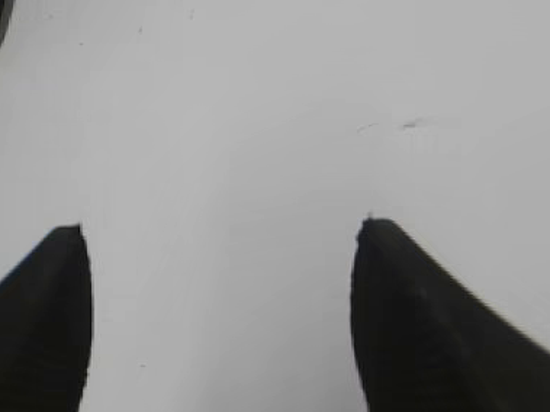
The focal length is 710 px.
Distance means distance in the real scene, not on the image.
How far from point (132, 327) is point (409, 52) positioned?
0.722 feet

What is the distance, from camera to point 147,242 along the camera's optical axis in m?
0.367

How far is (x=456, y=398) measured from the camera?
0.264ft

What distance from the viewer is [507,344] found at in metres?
0.086

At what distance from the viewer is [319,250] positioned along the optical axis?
36.7 cm

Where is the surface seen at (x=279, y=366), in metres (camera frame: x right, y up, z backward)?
(0.002, -0.075, -0.345)

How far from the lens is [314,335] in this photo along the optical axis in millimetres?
350

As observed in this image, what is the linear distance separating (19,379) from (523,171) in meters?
0.344

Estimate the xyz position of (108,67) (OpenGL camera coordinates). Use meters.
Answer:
(-0.098, 0.081, -0.409)

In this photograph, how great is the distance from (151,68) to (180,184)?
0.078 metres

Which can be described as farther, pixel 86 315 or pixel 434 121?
pixel 434 121

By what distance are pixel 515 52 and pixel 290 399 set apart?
0.235 metres

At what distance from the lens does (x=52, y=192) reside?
14.85 inches

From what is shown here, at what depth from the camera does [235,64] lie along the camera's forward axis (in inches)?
16.22

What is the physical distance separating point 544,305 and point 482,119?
10.4 cm

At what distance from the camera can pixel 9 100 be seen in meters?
0.399

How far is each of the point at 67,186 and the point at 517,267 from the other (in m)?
0.234

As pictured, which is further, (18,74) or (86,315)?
(18,74)

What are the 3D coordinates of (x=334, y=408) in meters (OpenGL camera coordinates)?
(0.026, -0.091, -0.338)

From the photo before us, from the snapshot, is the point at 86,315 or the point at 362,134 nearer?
the point at 86,315

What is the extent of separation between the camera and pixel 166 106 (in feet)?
1.312
